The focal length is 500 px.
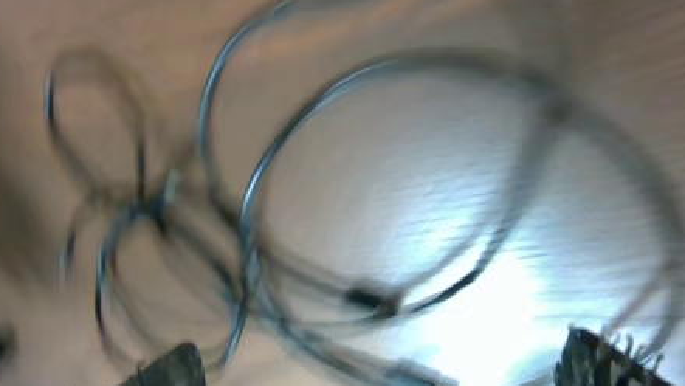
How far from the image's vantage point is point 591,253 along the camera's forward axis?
237 millimetres

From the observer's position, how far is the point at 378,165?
27.2 cm

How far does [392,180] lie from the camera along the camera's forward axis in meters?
0.27

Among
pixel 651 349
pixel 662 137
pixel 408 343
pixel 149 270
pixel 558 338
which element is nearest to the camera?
pixel 662 137

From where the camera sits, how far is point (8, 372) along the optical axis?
22.12 inches

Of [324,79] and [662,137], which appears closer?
[662,137]

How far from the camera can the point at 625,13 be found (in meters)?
0.20

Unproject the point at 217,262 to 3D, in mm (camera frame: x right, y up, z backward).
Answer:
(-86, -49, -355)

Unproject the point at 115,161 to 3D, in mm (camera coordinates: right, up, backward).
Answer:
(-160, 22, -364)

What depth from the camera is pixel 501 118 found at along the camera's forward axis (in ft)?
0.77

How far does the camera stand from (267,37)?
0.28 metres

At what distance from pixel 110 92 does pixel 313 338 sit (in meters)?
0.21

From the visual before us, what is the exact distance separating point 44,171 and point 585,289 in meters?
0.40

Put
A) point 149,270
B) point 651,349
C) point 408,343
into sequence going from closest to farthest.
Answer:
point 651,349 < point 408,343 < point 149,270

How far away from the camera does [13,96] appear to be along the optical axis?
38.9 cm

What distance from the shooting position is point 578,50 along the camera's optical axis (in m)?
0.21

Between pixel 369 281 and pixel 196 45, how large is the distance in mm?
172

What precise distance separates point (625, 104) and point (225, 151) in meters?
0.22

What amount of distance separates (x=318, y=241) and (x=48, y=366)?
37.8 cm

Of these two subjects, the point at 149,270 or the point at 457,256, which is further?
the point at 149,270

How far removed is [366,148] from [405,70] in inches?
1.86

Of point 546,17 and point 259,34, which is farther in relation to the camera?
point 259,34

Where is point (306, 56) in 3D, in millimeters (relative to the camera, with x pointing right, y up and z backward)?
(-19, 72, -269)
